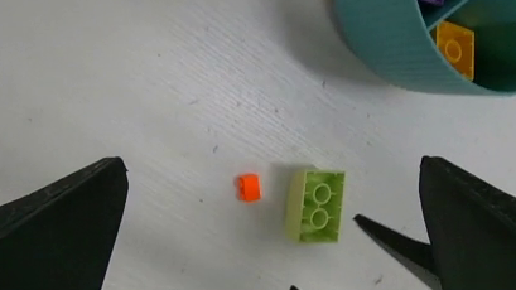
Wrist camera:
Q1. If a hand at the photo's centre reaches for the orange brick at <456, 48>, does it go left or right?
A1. right

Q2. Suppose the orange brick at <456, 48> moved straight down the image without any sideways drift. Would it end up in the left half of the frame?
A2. no

